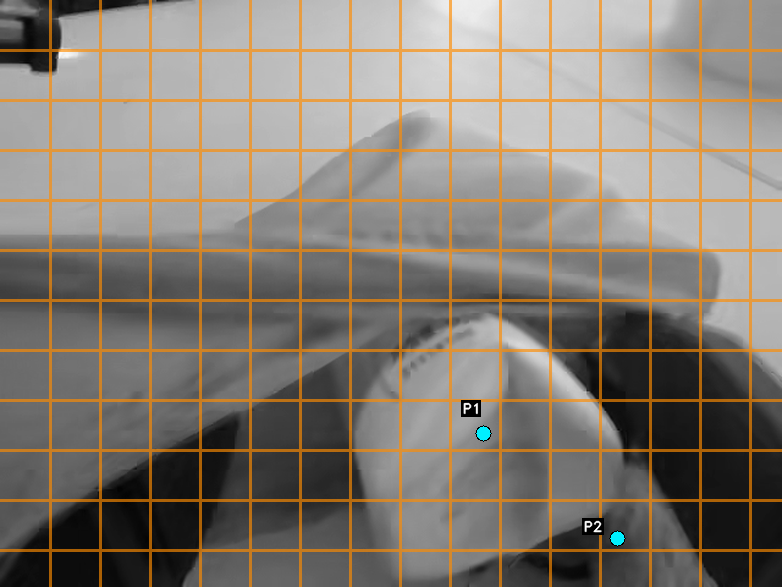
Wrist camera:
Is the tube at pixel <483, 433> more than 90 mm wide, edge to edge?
no
